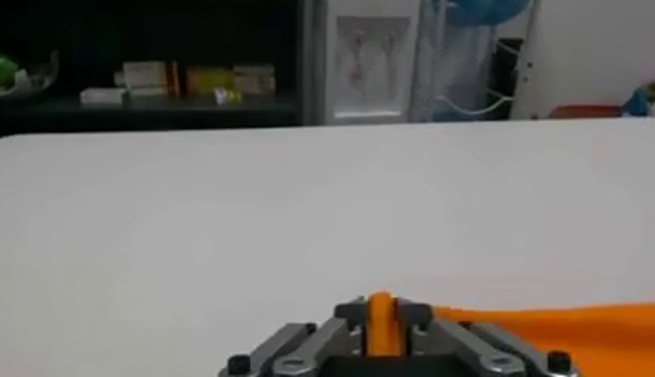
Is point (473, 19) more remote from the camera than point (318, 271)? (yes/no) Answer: yes
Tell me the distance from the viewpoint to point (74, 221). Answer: around 42.0 cm
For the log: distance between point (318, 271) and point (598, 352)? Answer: around 19.4 cm
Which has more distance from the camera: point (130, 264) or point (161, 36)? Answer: point (161, 36)
